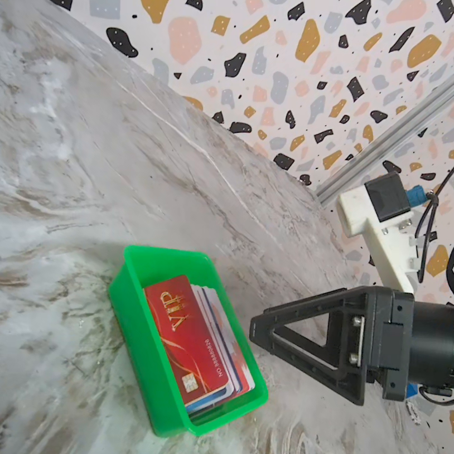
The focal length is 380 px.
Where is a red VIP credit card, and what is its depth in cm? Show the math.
Position in the image: (203, 377)
Edges: (169, 279), (212, 401)
Apparent span = sqrt((212 - 169)^2 + (401 - 279)^2) = 129 px
Real span ≈ 9.1 cm
Depth = focal length * real span / apparent span = 380 * 9.1 / 129 = 26.8 cm
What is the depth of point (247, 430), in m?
0.324
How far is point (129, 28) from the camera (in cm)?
51.9
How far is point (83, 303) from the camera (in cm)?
26.5
